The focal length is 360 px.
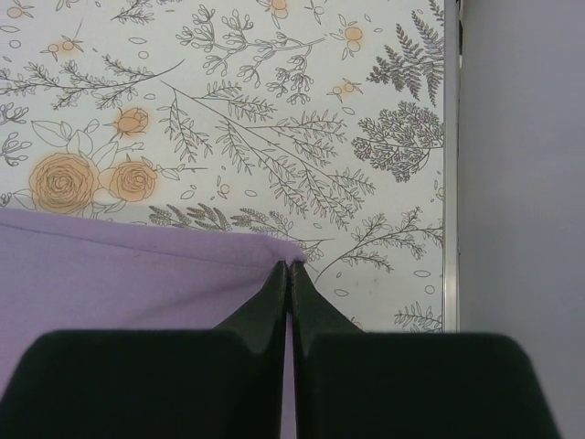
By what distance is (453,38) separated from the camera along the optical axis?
275 mm

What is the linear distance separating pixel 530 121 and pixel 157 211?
0.798ft

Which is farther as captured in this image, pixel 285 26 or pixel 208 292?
pixel 285 26

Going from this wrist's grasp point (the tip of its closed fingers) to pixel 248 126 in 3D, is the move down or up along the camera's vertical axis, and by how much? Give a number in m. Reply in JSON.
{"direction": "up", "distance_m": 0.083}

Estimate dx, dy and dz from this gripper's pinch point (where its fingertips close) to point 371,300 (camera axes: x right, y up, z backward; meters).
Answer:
(0.051, -0.030, -0.078)

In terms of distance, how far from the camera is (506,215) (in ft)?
0.776

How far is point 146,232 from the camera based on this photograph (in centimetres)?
21.4

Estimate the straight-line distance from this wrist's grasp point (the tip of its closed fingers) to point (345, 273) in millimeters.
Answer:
87

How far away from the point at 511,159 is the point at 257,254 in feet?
0.597

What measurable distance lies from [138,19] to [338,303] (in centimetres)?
23.1

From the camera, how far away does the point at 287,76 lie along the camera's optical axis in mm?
247

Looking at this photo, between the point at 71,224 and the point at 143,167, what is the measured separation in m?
0.054

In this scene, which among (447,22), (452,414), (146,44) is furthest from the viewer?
(447,22)

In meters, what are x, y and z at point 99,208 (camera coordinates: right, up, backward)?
(-0.117, 0.009, -0.216)

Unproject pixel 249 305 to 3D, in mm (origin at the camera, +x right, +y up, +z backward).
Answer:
(-12, -22, -97)

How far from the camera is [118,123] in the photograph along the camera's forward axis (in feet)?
0.744

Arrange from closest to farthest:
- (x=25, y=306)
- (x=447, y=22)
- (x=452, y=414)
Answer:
1. (x=452, y=414)
2. (x=25, y=306)
3. (x=447, y=22)

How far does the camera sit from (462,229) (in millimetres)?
248

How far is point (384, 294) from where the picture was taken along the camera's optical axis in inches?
9.02

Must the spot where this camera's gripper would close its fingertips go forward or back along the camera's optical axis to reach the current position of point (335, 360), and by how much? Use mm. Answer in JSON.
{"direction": "back", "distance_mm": 117}

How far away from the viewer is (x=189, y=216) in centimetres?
22.2

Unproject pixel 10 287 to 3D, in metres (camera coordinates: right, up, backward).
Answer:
(-0.168, -0.038, -0.211)

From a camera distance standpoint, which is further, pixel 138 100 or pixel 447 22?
pixel 447 22

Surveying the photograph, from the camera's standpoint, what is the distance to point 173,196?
22.3cm

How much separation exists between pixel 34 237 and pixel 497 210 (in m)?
0.296

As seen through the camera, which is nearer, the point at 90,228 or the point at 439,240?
the point at 90,228

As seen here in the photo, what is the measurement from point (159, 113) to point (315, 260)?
13.8cm
